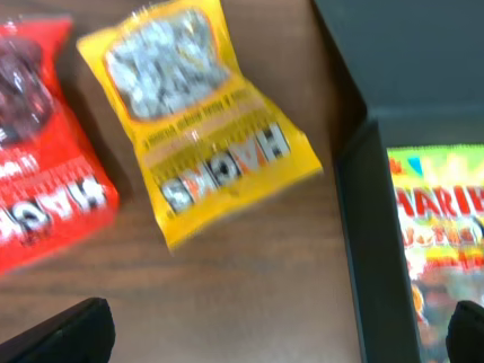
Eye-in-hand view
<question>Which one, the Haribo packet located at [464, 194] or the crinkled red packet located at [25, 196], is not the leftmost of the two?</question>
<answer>The Haribo packet.</answer>
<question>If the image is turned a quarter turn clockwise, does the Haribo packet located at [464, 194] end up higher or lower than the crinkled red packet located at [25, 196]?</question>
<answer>Lower.</answer>
